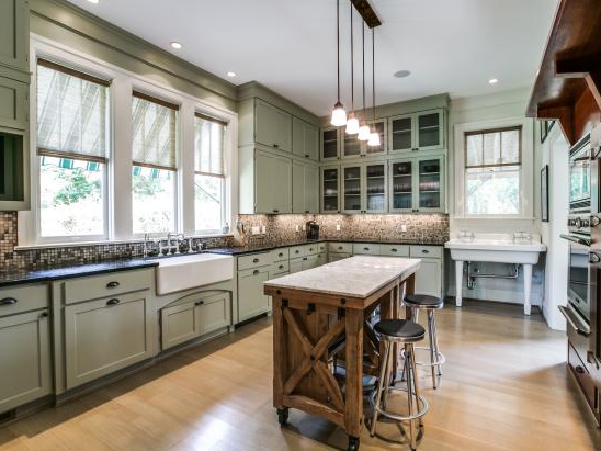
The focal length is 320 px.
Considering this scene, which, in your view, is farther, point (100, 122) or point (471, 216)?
point (471, 216)

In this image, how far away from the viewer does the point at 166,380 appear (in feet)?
8.84

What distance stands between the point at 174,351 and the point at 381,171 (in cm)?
409

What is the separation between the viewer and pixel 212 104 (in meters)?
4.20

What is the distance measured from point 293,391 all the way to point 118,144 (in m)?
2.82

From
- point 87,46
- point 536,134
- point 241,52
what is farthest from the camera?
point 536,134

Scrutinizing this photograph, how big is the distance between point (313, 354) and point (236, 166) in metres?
3.29

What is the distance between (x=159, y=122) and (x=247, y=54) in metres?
1.25

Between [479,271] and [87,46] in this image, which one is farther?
[479,271]

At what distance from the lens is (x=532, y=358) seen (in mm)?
3007

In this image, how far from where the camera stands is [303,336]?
198cm

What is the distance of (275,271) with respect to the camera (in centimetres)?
444

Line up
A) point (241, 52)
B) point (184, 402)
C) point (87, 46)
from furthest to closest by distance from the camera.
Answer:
point (241, 52) → point (87, 46) → point (184, 402)

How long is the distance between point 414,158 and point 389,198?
0.74 meters

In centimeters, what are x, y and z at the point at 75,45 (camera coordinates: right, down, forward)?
(-198, -158, 287)

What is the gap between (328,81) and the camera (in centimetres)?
435

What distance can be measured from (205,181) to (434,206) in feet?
11.4

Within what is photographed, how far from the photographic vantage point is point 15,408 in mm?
2172

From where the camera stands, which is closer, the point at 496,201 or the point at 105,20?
the point at 105,20

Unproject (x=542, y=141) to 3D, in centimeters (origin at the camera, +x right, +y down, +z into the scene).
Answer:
(328, -115, 433)

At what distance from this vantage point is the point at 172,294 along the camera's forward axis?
3.10 m

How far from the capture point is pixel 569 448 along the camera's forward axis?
72.4 inches

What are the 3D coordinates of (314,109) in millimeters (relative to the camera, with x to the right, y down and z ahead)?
(240, -1998, 5551)
